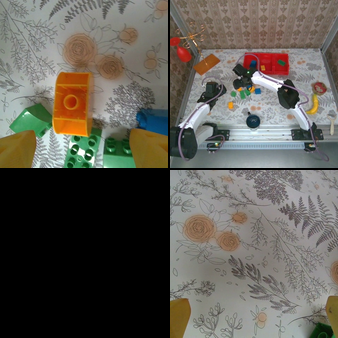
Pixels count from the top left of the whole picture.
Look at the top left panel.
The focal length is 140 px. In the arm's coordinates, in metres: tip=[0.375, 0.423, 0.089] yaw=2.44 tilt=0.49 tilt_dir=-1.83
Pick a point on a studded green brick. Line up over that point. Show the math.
Studded green brick: at (83, 155)
Spot straight below the gripper: (89, 124)
Error right in the picture ≈ -0.011 m
Error up in the picture ≈ -0.042 m
Picture right, in the arm's axes = (cos(yaw), sin(yaw)) = (cos(2.44), sin(2.44)) = (-0.764, 0.645)
Picture up, in the arm's axes = (-sin(yaw), cos(yaw)) = (-0.645, -0.764)
Move = error right × picture right + error up × picture up = -0.011 × (-0.764, 0.645) + (-0.042) × (-0.645, -0.764) = (0.035, 0.025) m
Target = tip + move = (0.375, 0.423) + (0.035, 0.025) = (0.410, 0.448) m
Length of the move = √(0.035² + 0.025²) = 0.043 m
Lined up before moving (within 0.02 m)? 0.043 ≥ 0.02, so no
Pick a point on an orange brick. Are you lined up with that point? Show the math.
Orange brick: at (72, 104)
Spot straight below the gripper: (89, 124)
Error right in the picture ≈ -0.016 m
Error up in the picture ≈ 0.016 m
Picture right, in the arm's axes = (cos(yaw), sin(yaw)) = (cos(2.44), sin(2.44)) = (-0.764, 0.645)
Picture up, in the arm's axes = (-sin(yaw), cos(yaw)) = (-0.645, -0.764)
Move = error right × picture right + error up × picture up = -0.016 × (-0.764, 0.645) + 0.016 × (-0.645, -0.764) = (0.002, -0.023) m
Target = tip + move = (0.375, 0.423) + (0.002, -0.023) = (0.377, 0.400) m
Length of the move = √(0.002² + (-0.023)²) = 0.023 m
Lined up (within 0.02 m)? 0.023 ≥ 0.02, so no
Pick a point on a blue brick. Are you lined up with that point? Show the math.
Blue brick: at (166, 124)
Spot straight below the gripper: (89, 124)
Error right in the picture ≈ 0.065 m
Error up in the picture ≈ -0.001 m
Picture right, in the arm's axes = (cos(yaw), sin(yaw)) = (cos(2.44), sin(2.44)) = (-0.764, 0.645)
Picture up, in the arm's axes = (-sin(yaw), cos(yaw)) = (-0.645, -0.764)
Move = error right × picture right + error up × picture up = 0.065 × (-0.764, 0.645) + (-0.001) × (-0.645, -0.764) = (-0.049, 0.043) m
Target = tip + move = (0.375, 0.423) + (-0.049, 0.043) = (0.326, 0.466) m
Length of the move = √((-0.049)² + 0.043²) = 0.065 m
Lined up (within 0.02 m)? 0.065 ≥ 0.02, so no
